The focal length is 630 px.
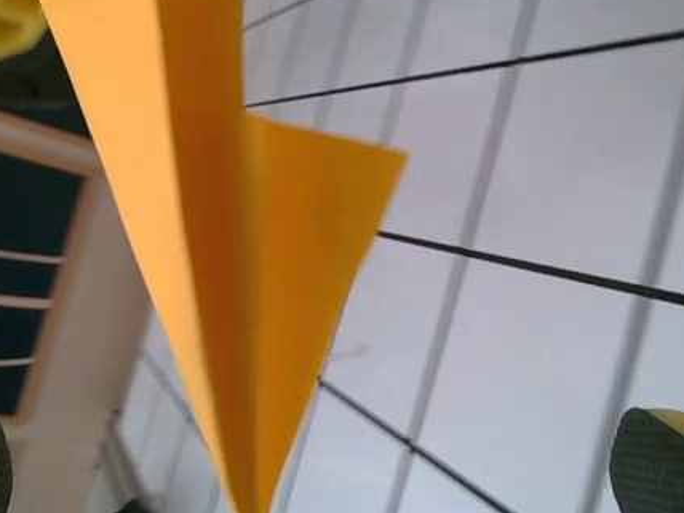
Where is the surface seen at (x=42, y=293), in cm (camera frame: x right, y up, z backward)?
(-36.0, -4.5, -73.8)

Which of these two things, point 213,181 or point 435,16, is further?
point 435,16

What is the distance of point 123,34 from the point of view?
0.344 ft

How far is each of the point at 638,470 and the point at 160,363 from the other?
645 millimetres

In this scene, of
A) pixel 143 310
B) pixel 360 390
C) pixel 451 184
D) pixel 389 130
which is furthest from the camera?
pixel 143 310

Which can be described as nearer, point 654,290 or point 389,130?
point 654,290

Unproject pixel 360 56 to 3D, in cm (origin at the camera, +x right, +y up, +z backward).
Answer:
(1.3, 14.8, -46.2)

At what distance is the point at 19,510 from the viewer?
2.529 ft

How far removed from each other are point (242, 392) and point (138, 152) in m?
0.049

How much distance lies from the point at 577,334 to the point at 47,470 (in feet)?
2.413

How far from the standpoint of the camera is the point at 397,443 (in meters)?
0.334

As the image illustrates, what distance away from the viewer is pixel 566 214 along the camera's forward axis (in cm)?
27.5

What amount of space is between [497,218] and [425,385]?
3.58 inches

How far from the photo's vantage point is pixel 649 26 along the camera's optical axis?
0.259m

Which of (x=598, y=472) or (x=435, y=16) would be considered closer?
(x=598, y=472)

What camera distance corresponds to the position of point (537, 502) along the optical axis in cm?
25.7

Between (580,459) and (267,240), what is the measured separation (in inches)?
7.16

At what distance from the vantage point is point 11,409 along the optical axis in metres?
0.745

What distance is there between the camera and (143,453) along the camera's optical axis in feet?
2.181

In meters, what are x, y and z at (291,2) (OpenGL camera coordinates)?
(-0.050, 0.251, -0.606)

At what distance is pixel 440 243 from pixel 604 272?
0.332 ft

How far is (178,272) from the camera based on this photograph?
11.2cm

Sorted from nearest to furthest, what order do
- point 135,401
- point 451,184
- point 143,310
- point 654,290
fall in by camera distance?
1. point 654,290
2. point 451,184
3. point 135,401
4. point 143,310
